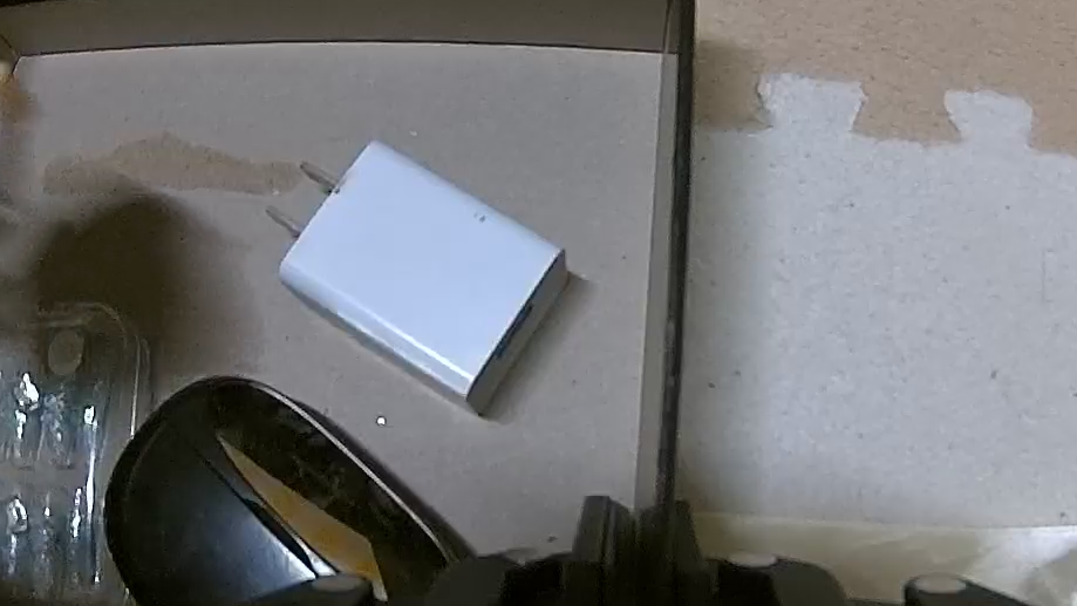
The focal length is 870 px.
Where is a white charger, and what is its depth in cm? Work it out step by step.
Position in the image: (400, 257)
Edges: (375, 346), (472, 196)
Size in the image = √((472 − 375)² + (346 − 196)²) = 179 px
Real size ≈ 3.4 cm
Distance = focal length × real size ÷ size in the image = 870 × 3.4 ÷ 179 = 16.5 cm
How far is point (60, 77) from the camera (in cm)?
19.7
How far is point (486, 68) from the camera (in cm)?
19.9
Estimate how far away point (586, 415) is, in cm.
17.5
